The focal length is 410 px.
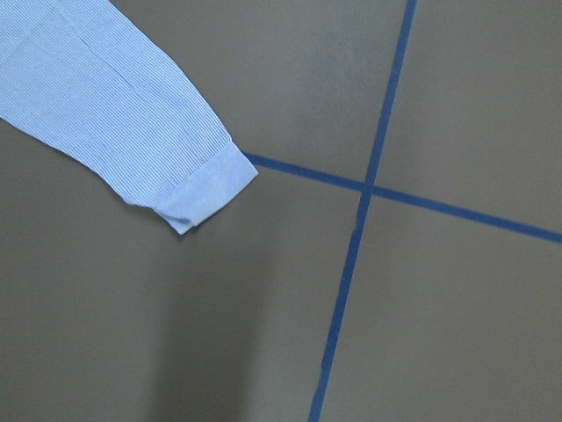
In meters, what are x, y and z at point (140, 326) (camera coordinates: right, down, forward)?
(-0.139, 0.115, 0.400)

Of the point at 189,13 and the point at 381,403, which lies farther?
the point at 189,13

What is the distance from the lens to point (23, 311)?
402mm

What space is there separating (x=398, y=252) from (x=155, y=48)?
0.338m

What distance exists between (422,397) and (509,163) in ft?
0.831

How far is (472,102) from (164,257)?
1.188 feet

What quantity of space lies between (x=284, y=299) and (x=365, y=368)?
103 mm

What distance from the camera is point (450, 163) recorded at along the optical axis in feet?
1.393

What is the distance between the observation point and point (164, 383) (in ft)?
1.287

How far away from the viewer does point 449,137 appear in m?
0.429

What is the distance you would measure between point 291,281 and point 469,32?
334 millimetres

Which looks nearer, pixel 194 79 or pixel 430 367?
pixel 430 367

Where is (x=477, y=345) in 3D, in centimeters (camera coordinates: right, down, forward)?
(19.2, 13.3, 39.9)

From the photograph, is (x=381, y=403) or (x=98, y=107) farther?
(x=98, y=107)

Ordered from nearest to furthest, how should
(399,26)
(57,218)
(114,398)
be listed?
(114,398)
(57,218)
(399,26)

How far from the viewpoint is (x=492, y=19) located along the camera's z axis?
1.469 feet

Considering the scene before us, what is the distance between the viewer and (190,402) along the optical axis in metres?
0.390

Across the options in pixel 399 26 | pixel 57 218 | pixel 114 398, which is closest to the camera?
pixel 114 398

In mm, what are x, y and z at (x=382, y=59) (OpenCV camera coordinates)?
(109, -163, 441)

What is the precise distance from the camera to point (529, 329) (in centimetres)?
40.1

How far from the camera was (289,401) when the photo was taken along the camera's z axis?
0.390 metres

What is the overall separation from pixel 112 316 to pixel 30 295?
0.086 meters

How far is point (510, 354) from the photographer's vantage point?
0.398m
